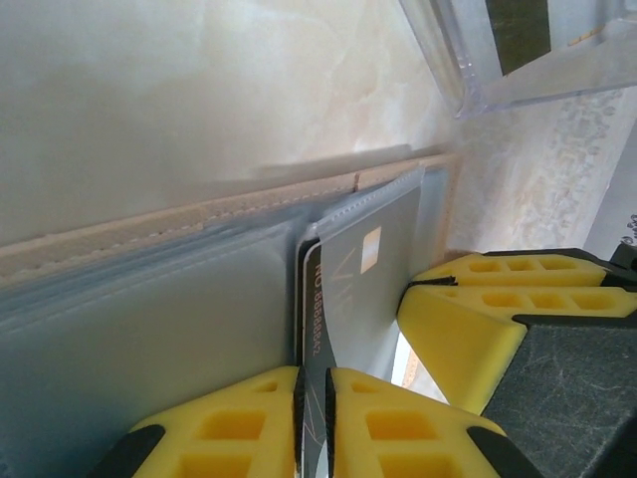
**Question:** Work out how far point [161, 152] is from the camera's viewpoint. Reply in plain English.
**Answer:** Maybe 6.3 cm.

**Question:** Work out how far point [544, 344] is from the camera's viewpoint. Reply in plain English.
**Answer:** Maybe 9.8 cm.

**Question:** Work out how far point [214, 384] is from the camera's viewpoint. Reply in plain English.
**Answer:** Maybe 8.1 cm.

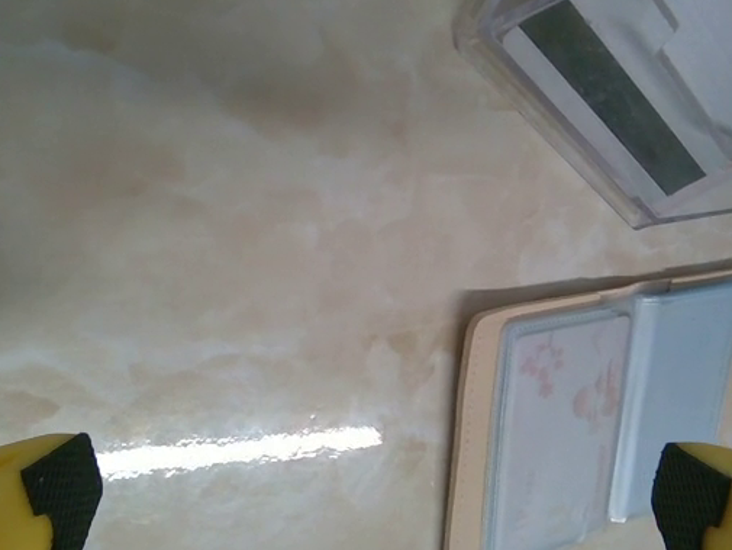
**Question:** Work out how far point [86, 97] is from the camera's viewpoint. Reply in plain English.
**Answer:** Maybe 11.6 cm.

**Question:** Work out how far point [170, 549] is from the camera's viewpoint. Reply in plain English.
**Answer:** Maybe 14.9 cm.

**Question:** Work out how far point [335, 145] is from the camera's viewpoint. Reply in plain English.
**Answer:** Maybe 14.4 cm.

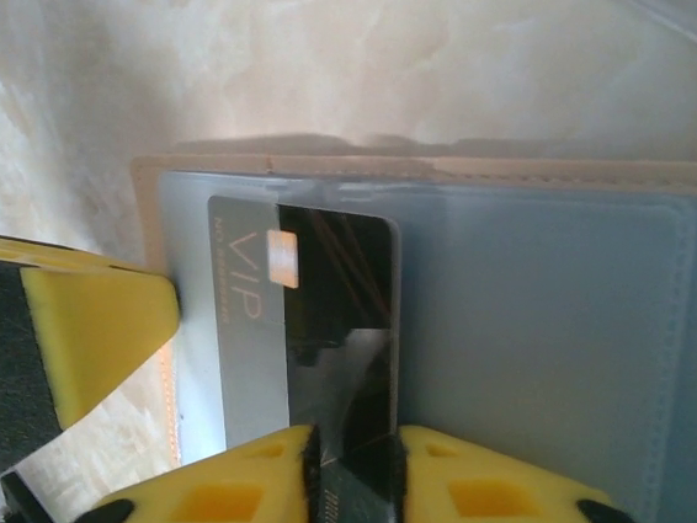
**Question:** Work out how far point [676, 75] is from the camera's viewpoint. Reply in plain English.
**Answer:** Maybe 6.0 cm.

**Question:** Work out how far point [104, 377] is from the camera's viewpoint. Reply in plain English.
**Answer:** Maybe 11.3 cm.

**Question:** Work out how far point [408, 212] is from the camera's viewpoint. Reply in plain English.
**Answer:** Maybe 9.0 cm.

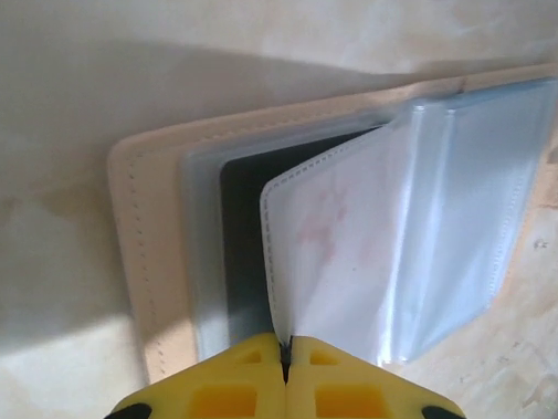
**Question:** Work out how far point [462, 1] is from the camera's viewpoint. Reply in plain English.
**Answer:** Maybe 11.6 cm.

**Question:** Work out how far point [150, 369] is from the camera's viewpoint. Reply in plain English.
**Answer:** Maybe 10.5 cm.

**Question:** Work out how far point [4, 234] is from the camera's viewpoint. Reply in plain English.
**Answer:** Maybe 7.8 cm.

